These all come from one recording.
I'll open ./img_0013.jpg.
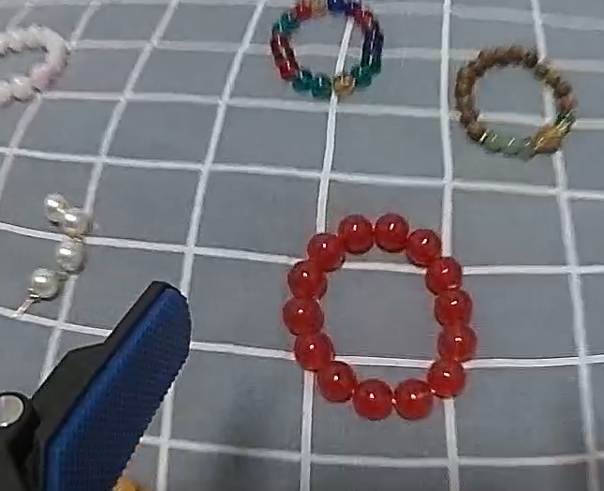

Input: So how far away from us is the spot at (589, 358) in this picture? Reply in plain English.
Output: Roughly 19 cm from the viewpoint.
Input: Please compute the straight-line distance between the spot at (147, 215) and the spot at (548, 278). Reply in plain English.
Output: Best guess: 16 cm.
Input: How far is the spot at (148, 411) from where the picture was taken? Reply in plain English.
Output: About 10 cm.
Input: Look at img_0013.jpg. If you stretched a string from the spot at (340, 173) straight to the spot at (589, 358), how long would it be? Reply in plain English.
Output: Approximately 12 cm.
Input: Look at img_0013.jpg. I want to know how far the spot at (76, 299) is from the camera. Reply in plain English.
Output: Close to 22 cm.
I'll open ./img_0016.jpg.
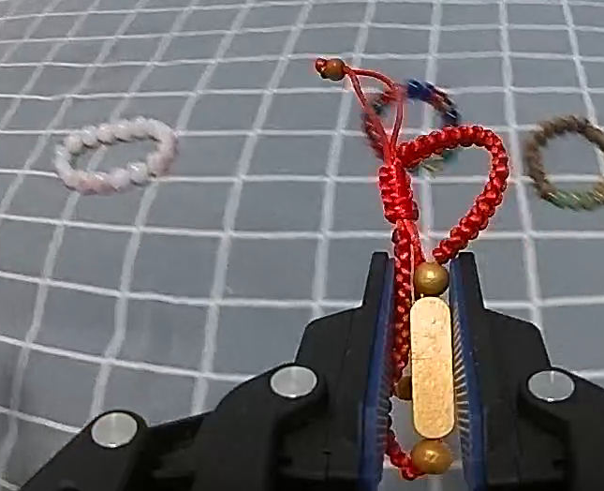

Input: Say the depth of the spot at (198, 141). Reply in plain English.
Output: Estimated at 34 cm.
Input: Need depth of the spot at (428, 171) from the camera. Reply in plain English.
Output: The depth is 30 cm.
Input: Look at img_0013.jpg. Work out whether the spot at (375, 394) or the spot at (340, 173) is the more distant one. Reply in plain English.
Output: The spot at (340, 173) is deeper.
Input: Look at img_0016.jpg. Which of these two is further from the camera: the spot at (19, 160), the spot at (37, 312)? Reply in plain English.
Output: That's the spot at (19, 160).
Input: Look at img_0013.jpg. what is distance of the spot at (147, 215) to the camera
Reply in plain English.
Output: I'd estimate 23 cm.
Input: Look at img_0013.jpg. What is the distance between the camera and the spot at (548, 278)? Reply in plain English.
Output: It's roughly 21 cm from the lens.
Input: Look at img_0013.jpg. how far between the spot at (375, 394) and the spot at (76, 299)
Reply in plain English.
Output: The distance is about 12 cm.
